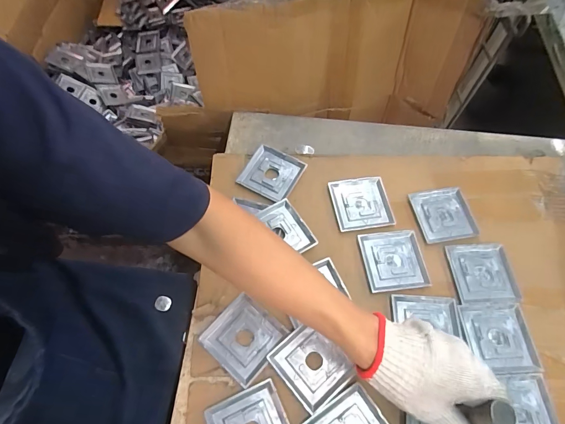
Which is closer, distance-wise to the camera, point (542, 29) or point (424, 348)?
point (424, 348)

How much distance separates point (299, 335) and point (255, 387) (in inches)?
3.34

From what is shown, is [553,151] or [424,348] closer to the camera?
[424,348]

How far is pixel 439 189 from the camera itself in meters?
0.577

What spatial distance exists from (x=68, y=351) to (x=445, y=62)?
79.5cm

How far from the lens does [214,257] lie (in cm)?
33.2

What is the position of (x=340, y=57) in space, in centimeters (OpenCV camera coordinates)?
(11.9, -31.6, 71.9)

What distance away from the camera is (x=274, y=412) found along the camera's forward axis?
0.411 meters

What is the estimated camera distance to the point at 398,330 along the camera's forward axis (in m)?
0.360

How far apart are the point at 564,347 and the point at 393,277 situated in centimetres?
23.9

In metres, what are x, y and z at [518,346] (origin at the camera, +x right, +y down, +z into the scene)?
(0.317, 0.182, 0.461)

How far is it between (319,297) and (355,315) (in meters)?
0.044

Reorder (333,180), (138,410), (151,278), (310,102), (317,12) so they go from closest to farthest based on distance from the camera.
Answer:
(138,410), (151,278), (333,180), (317,12), (310,102)

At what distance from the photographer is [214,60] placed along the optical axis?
0.695 meters

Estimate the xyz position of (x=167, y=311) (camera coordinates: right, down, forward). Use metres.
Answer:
(-0.174, 0.151, 0.504)

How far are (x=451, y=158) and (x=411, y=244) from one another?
0.626 feet

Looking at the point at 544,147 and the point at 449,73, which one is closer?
the point at 544,147

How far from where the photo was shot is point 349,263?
508mm

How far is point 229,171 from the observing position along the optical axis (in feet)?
1.911

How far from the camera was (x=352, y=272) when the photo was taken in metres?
0.502

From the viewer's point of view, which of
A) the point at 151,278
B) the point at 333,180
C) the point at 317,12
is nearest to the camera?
the point at 151,278

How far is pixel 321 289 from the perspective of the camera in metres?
0.337

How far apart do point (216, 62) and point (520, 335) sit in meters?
0.697
